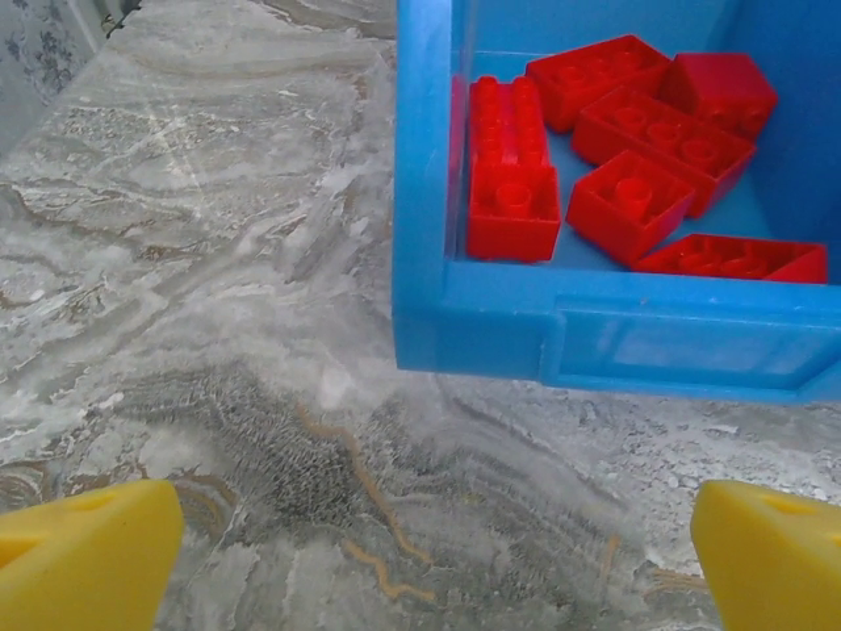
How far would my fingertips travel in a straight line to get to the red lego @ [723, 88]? roughly 0.215 m
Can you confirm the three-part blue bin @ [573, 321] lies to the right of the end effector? Yes
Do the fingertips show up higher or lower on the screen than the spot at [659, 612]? Higher
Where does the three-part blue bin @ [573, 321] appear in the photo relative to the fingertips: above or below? Above
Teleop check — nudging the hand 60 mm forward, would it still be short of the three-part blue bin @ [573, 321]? No
